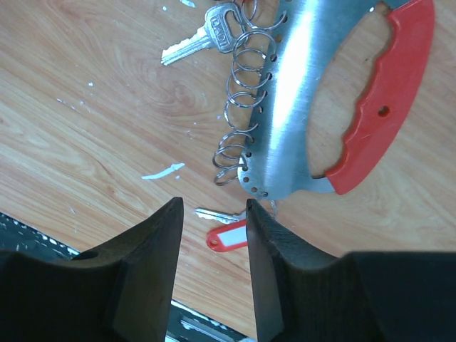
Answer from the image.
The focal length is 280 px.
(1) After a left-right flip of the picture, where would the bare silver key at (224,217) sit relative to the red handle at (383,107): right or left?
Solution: Right
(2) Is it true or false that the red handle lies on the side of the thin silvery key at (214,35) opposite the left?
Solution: True
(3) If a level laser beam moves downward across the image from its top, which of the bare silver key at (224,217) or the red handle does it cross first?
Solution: The red handle
